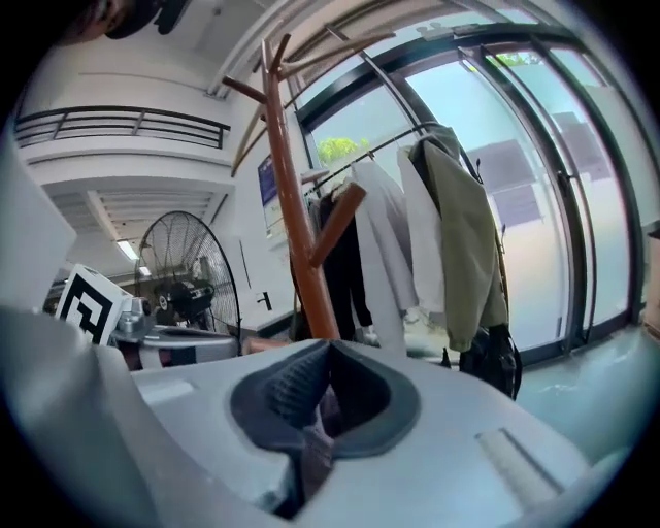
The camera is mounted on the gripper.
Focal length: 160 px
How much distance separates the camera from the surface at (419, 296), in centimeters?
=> 42.9 centimeters
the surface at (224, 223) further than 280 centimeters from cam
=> no
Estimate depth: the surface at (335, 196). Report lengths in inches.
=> 24.7 inches
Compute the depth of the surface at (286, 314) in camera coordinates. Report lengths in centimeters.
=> 106.8 centimeters
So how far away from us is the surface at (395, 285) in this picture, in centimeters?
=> 48.6 centimeters
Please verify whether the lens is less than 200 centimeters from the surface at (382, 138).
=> yes
